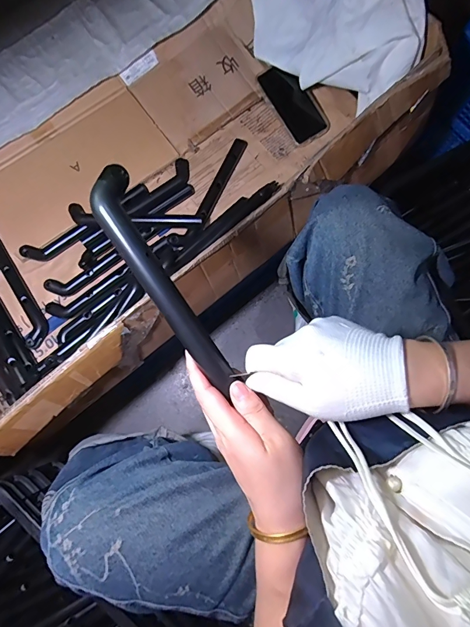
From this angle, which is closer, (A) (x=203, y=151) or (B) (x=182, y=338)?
(B) (x=182, y=338)

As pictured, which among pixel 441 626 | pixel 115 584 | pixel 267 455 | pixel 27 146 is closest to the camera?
pixel 441 626

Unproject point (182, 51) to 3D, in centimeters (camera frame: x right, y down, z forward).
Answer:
(-10.2, -50.6, 73.4)

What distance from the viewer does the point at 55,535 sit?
1.318 ft

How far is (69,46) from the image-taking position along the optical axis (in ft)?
2.304

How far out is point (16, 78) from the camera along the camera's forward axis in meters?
0.695

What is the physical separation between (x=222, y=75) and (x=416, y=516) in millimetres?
780

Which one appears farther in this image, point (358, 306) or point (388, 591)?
point (358, 306)

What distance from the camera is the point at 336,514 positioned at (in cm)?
24.6

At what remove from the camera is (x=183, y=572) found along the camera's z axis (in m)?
0.413

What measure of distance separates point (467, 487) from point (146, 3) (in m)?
0.880

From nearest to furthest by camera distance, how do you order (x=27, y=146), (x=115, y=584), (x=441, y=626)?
(x=441, y=626), (x=115, y=584), (x=27, y=146)

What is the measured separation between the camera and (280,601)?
0.287 m

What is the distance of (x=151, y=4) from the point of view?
70.1 cm

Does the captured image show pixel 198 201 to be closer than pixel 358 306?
No

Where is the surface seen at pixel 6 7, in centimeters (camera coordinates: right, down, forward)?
(-40.5, -54.0, 67.1)

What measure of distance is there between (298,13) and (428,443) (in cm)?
74.7

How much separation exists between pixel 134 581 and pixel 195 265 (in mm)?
391

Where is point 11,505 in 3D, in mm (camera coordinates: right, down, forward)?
(-322, 277, 548)

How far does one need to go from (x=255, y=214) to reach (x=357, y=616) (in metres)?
0.487

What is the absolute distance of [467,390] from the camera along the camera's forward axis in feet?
0.927

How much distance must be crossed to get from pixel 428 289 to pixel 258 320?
482mm

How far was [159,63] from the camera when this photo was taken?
29.03 inches
